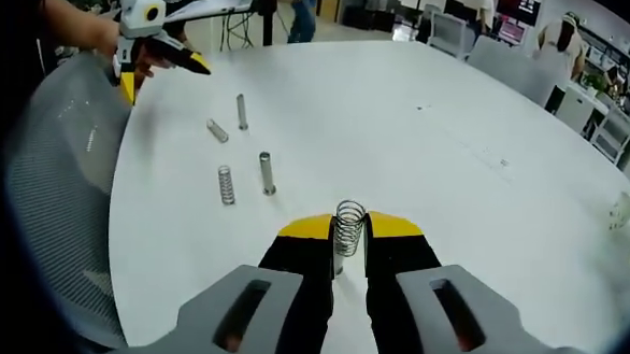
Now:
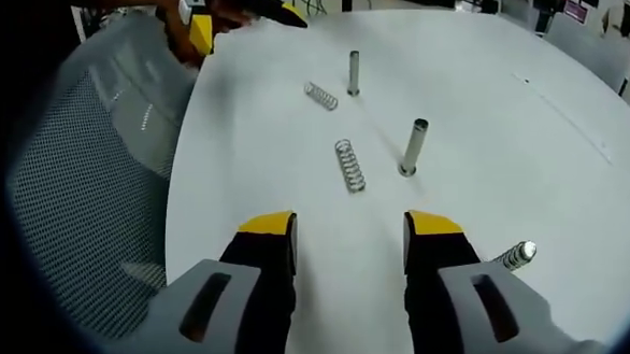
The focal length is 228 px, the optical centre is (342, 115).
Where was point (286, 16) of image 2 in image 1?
[194, 65]
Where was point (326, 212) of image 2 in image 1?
[207, 218]
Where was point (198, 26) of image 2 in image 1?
[124, 83]
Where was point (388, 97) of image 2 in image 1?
[271, 131]
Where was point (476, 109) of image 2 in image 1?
[350, 139]
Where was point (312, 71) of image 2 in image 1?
[217, 108]
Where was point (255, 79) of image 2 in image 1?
[174, 113]
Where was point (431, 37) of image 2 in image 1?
[335, 70]
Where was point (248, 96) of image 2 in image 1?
[167, 129]
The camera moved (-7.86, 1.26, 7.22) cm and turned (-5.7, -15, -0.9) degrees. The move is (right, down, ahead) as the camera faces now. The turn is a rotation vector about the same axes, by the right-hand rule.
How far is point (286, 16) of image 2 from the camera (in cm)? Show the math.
Same point in image 1: (194, 65)
Lens distortion: too large to triangulate
Depth ≈ 28.2 cm
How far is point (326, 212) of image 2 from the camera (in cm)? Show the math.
Same point in image 1: (207, 218)
Lens distortion: too large to triangulate
Depth ≈ 16.8 cm
